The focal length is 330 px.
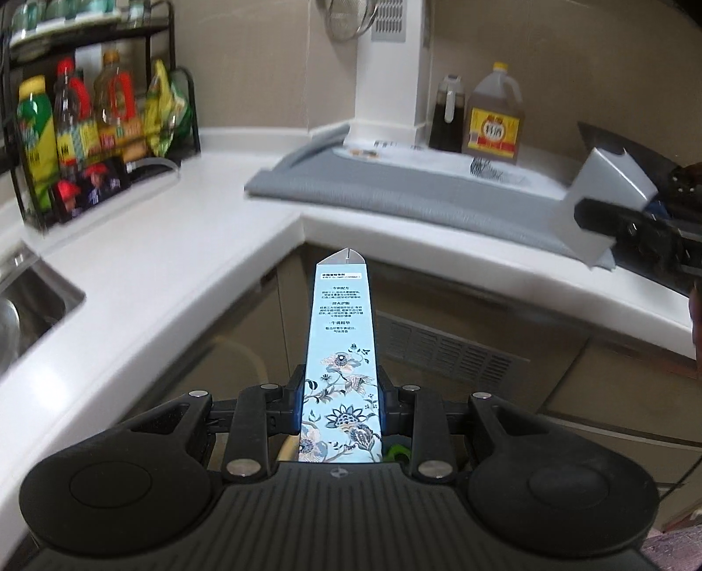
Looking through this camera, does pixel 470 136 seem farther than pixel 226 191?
Yes

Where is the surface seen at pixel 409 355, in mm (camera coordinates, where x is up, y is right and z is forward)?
(-89, 98, 462)

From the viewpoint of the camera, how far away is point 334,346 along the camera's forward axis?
129 millimetres

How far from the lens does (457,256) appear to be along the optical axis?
0.326 meters

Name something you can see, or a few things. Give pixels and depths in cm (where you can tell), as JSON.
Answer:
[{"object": "brown jug", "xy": [494, 119], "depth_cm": 59.4}, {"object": "slim blue flowered carton", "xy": [341, 352], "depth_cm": 12.6}, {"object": "grey mat", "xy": [395, 202], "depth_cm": 36.8}, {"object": "plain white box", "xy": [608, 193]}, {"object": "steel sink", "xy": [26, 303]}, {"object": "white bench", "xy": [167, 246], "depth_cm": 32.1}]

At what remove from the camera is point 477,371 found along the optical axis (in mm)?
422

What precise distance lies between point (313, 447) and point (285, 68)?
646 mm

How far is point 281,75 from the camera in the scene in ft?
1.719

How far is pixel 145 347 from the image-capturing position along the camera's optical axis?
0.215 m

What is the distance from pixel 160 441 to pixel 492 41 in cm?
97.6

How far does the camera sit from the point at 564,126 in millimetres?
631

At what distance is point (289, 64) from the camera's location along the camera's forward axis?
510 mm

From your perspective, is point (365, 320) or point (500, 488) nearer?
point (500, 488)

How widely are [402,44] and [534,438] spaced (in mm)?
848

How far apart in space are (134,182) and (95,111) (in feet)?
0.548

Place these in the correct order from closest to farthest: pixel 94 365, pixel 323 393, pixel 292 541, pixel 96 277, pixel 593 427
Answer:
pixel 292 541 → pixel 323 393 → pixel 94 365 → pixel 96 277 → pixel 593 427

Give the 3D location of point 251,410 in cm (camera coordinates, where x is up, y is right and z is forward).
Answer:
(-3.3, -2.6, 8.7)

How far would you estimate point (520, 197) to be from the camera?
438 mm
